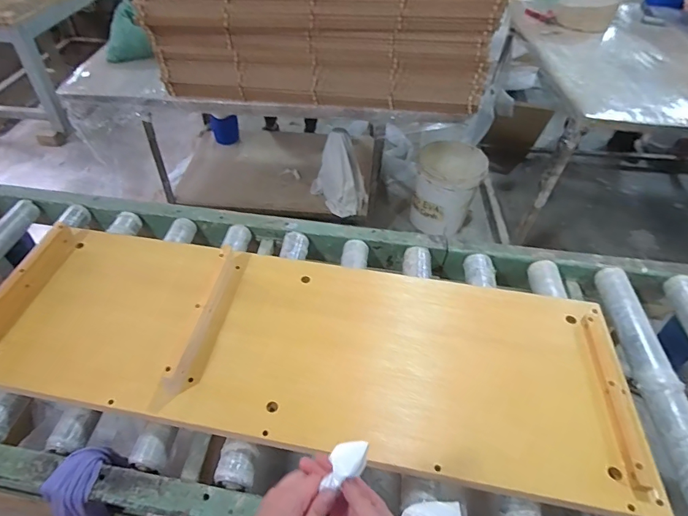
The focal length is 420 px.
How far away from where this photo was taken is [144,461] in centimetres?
65.0

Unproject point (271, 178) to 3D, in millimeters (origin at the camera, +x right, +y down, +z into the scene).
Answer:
(-443, -475, 2474)

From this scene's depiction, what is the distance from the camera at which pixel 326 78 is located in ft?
4.897

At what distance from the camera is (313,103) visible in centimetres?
155.3

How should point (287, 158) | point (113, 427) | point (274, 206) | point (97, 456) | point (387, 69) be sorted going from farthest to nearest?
1. point (287, 158)
2. point (274, 206)
3. point (387, 69)
4. point (113, 427)
5. point (97, 456)

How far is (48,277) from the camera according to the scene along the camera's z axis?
2.691 feet

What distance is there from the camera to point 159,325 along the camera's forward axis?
81.4cm

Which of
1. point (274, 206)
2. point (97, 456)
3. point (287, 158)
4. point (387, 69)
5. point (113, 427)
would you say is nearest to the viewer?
point (97, 456)

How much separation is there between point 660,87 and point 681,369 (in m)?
0.982

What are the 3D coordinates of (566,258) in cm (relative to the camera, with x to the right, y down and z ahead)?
(52.0, 0.3, 105.1)

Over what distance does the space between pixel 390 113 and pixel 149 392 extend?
1.267 metres

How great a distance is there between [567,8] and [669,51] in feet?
1.460

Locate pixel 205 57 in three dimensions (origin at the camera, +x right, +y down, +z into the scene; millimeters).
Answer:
(-485, -696, 1426)

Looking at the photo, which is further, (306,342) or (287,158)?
(287,158)

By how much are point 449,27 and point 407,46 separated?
134 mm

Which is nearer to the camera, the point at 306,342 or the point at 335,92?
the point at 306,342

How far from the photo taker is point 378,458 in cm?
69.4

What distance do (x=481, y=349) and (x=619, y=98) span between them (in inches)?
43.43

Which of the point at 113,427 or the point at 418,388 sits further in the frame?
the point at 113,427

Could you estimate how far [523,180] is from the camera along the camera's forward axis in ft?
8.287

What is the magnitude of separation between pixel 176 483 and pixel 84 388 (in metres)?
0.247

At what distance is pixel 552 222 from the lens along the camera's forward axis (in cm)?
232.8

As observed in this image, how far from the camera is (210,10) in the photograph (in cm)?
131.3
